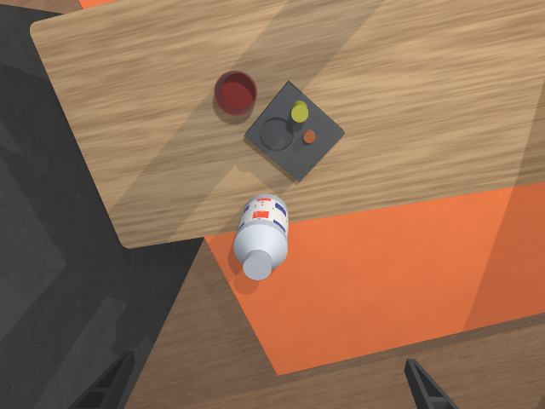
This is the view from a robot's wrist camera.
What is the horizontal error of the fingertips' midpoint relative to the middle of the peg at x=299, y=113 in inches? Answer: 1.7
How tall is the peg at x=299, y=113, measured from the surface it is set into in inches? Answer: 1.3
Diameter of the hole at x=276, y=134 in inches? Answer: 1.6
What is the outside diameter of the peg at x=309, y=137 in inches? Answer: 0.5
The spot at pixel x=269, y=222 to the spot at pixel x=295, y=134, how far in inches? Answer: 4.4
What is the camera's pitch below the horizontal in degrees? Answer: 66
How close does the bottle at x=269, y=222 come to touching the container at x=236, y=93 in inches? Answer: 4.4
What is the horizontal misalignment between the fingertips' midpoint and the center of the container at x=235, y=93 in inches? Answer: 3.2
